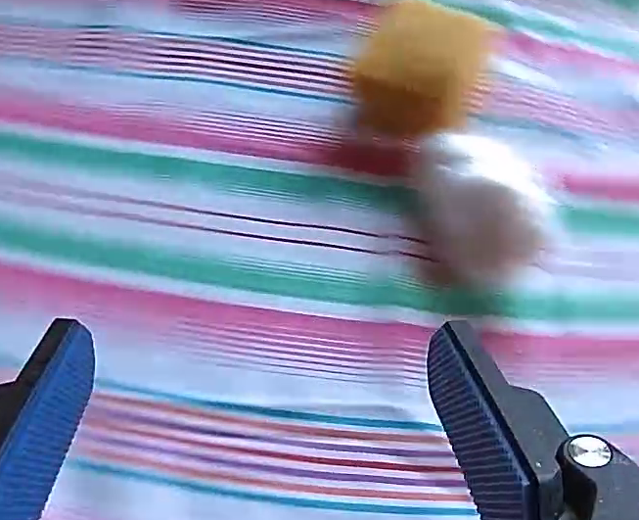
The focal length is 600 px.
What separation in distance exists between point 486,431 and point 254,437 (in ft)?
0.415

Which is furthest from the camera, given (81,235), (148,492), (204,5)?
(204,5)

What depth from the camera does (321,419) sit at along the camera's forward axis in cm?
20.8

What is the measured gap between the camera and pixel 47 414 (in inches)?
3.42

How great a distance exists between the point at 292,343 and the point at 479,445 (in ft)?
0.441

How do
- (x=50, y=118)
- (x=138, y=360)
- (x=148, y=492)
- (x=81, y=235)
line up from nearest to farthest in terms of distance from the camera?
(x=148, y=492)
(x=138, y=360)
(x=81, y=235)
(x=50, y=118)

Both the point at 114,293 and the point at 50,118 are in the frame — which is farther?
the point at 50,118

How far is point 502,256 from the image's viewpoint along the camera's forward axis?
231mm

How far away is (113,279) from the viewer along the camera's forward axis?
0.223 metres

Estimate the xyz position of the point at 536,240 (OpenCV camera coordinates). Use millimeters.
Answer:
(84, -6, 224)

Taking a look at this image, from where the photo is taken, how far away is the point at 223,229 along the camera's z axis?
0.790 ft

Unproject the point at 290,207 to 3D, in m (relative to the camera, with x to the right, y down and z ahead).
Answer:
(-0.012, -0.022, 0.251)

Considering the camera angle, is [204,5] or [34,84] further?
[204,5]

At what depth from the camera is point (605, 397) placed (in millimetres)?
223

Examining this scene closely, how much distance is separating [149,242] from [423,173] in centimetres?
11.9

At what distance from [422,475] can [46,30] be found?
0.919 feet

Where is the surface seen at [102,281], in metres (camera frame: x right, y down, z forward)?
(-0.083, 0.010, 0.222)

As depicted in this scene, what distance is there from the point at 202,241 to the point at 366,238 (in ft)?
0.219

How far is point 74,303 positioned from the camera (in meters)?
0.215

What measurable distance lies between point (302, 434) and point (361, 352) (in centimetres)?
3.9

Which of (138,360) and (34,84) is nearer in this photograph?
(138,360)

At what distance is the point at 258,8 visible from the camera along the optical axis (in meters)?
0.303

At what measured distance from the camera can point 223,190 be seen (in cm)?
25.0
